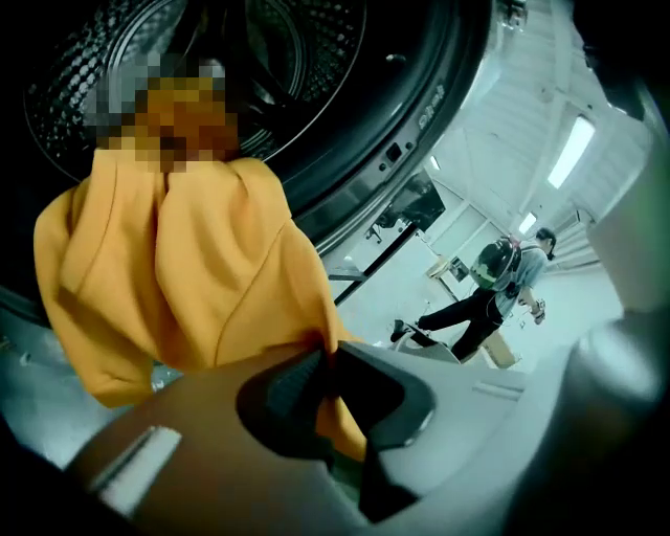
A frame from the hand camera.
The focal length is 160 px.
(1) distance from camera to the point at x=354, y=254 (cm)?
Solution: 189.8 centimeters
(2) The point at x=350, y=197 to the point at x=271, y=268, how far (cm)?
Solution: 10.8 centimeters
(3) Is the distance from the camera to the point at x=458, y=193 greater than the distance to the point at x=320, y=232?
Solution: yes
